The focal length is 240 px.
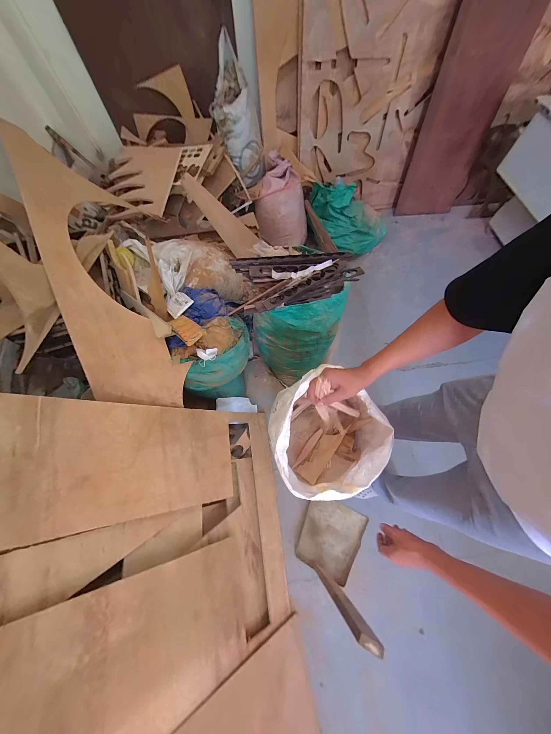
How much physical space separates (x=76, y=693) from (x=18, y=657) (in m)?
0.162

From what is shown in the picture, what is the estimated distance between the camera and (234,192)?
153.4 cm

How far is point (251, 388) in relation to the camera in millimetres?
1361

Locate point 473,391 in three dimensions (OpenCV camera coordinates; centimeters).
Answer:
(47.6, 6.0, 57.6)

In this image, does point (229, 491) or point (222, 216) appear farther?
point (222, 216)

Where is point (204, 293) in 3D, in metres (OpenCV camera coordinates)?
(-0.310, -0.322, 1.052)

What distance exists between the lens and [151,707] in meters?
0.625

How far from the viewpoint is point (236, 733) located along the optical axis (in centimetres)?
76.3

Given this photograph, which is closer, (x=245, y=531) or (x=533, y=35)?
(x=245, y=531)

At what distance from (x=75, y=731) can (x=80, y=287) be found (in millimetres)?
1144

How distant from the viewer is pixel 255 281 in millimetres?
923

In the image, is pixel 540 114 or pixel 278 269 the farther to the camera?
pixel 540 114

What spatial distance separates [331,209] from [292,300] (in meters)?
1.059

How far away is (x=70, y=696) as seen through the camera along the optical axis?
1.739 feet

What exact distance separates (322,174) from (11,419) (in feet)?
7.042

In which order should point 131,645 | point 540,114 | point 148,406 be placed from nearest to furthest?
point 131,645
point 148,406
point 540,114

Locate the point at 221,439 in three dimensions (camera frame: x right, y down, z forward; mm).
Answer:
(-244, 326, 1079)

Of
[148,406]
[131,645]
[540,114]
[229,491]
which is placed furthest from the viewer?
[540,114]

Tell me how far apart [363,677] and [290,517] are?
61.6cm

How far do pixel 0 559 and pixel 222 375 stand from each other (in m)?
0.761

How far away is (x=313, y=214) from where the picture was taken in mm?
1622

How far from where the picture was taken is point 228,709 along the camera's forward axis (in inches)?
30.85

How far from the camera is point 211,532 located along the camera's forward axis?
0.942 m
